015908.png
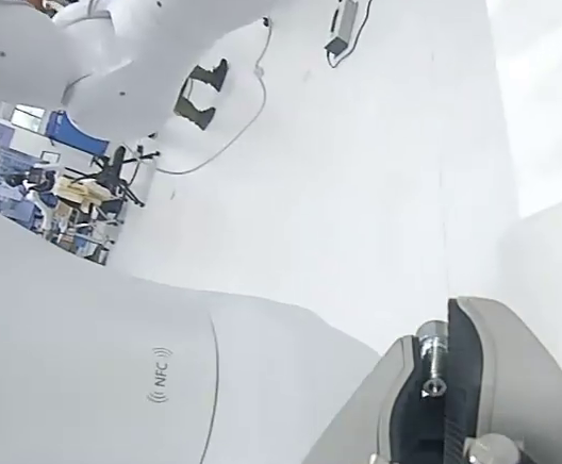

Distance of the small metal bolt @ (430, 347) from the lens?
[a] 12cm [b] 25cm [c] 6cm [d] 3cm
[a] 12cm
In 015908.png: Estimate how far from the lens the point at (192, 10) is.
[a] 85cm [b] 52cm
[b] 52cm
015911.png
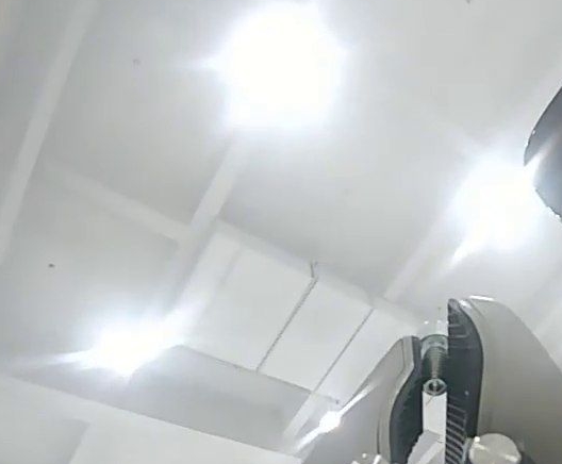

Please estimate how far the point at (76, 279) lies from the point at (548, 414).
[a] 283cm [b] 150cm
[a] 283cm
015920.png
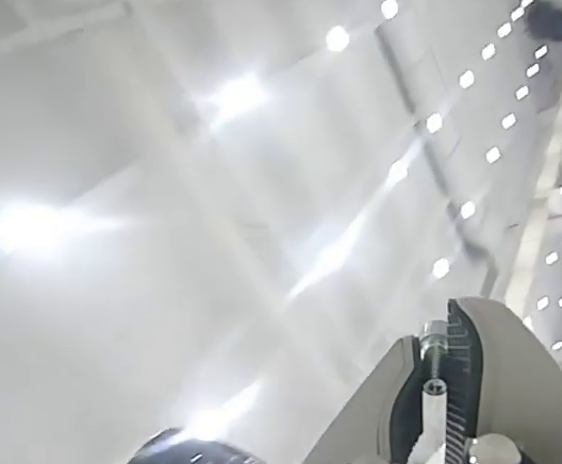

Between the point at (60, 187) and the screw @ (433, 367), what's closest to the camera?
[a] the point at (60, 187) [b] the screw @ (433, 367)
[b] the screw @ (433, 367)
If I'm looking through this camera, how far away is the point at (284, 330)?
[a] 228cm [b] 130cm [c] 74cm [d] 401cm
[d] 401cm
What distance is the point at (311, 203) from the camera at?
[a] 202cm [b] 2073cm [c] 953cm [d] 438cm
[d] 438cm
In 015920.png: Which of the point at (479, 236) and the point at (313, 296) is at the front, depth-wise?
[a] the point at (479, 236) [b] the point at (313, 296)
[b] the point at (313, 296)
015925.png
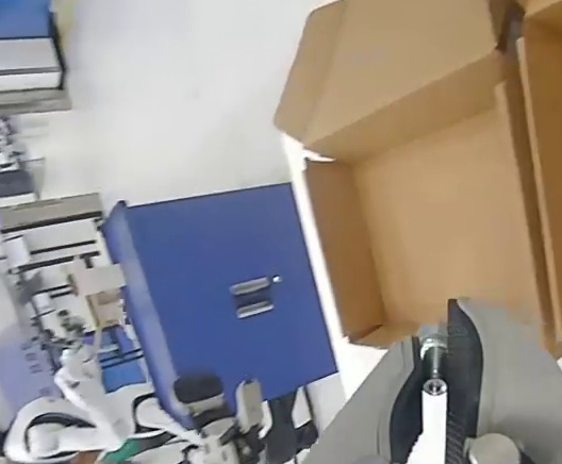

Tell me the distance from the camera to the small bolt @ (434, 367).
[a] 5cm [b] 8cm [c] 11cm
[c] 11cm
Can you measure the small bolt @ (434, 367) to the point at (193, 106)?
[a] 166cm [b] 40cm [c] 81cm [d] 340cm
[d] 340cm
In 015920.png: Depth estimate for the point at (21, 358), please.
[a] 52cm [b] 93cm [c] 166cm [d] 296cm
[d] 296cm
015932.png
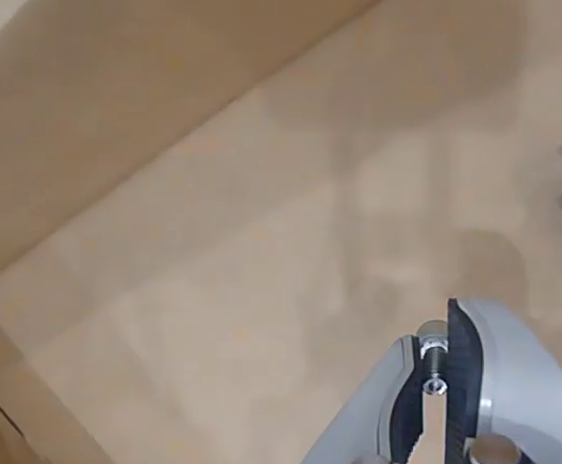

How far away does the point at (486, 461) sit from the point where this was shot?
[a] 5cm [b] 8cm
[b] 8cm
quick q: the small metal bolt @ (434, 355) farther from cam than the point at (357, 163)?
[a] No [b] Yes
[a] No
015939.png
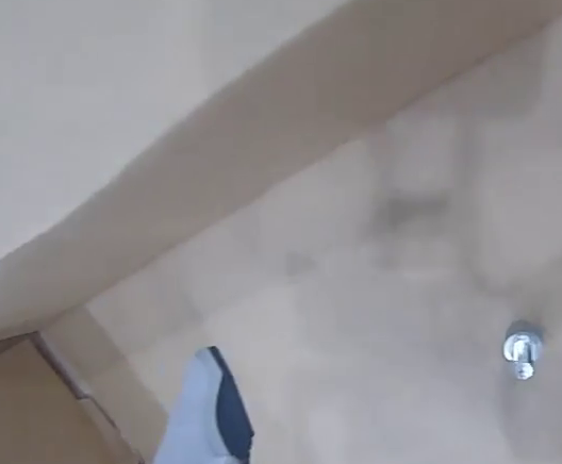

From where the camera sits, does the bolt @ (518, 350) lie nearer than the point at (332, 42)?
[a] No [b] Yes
[a] No
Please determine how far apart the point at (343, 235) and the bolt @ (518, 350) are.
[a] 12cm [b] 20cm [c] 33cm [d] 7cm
[d] 7cm
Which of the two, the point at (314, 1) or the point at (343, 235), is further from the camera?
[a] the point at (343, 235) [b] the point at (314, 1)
[a] the point at (343, 235)
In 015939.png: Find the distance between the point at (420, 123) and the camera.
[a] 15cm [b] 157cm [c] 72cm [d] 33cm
[a] 15cm
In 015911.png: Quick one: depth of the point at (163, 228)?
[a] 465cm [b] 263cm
[b] 263cm
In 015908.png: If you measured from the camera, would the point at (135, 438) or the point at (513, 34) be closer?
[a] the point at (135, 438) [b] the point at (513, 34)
[a] the point at (135, 438)
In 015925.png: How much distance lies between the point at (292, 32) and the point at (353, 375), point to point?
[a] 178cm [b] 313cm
[a] 178cm
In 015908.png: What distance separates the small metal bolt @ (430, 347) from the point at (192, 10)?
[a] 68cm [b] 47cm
[b] 47cm
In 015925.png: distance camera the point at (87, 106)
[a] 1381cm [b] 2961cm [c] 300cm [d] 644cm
[d] 644cm
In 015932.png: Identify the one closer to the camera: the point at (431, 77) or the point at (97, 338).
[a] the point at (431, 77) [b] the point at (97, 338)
[a] the point at (431, 77)
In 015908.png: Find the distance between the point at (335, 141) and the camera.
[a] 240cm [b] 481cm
[a] 240cm
